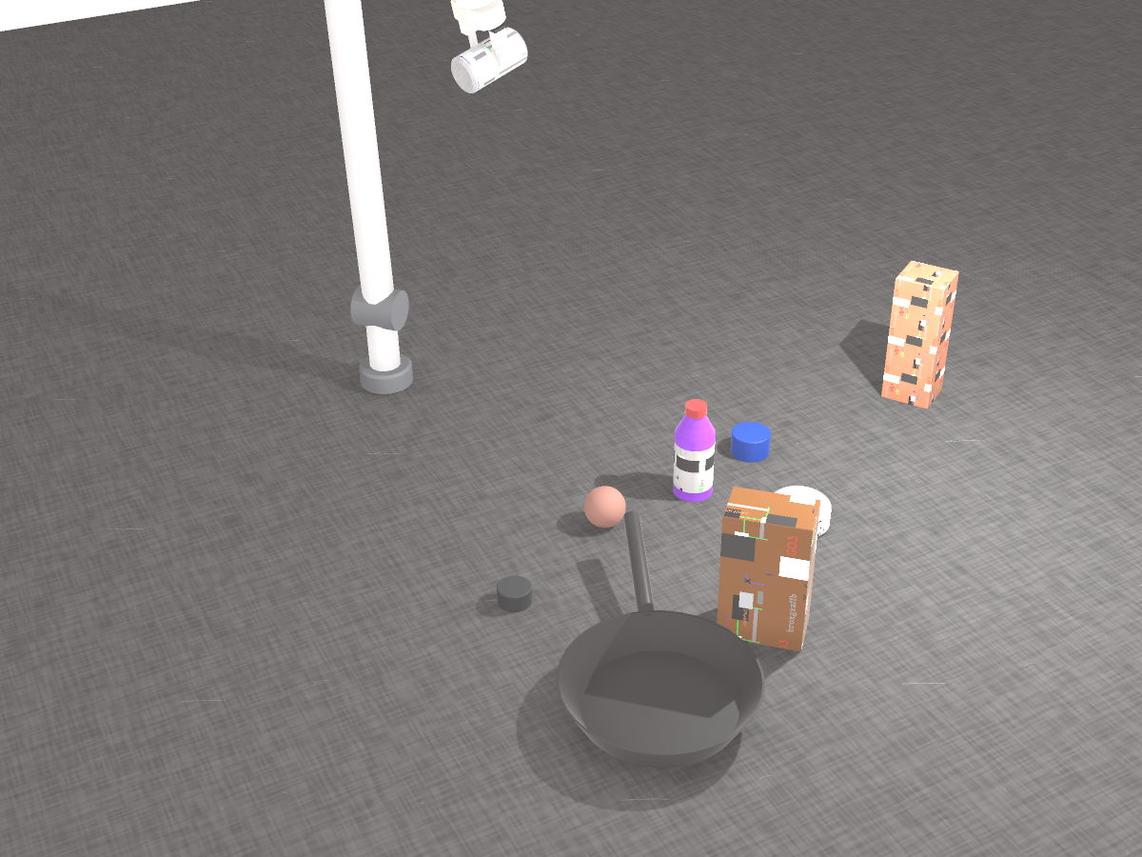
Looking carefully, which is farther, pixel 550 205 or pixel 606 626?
pixel 550 205

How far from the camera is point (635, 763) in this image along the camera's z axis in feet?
5.382

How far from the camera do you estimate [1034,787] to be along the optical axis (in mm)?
1611

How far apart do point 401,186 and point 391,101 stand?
477 mm

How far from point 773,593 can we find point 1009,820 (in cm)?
36.7

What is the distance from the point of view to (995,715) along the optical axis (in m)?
1.702

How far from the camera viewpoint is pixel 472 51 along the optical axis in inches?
97.45

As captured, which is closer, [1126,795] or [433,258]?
[1126,795]

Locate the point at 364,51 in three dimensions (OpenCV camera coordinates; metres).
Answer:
(-0.282, -0.513, 2.013)

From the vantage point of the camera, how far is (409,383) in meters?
2.318

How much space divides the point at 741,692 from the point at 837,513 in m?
0.400

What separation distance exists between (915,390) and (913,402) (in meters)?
0.021

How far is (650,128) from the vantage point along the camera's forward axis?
10.537 ft

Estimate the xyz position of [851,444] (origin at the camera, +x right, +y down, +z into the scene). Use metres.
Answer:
(0.413, 0.023, 2.174)

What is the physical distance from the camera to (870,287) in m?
2.585

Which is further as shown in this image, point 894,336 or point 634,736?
point 894,336

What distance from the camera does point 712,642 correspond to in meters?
1.774

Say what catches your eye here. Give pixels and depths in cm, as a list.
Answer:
- can (485, 62): 247.2 cm
- cylinder (514, 593): 185.7 cm
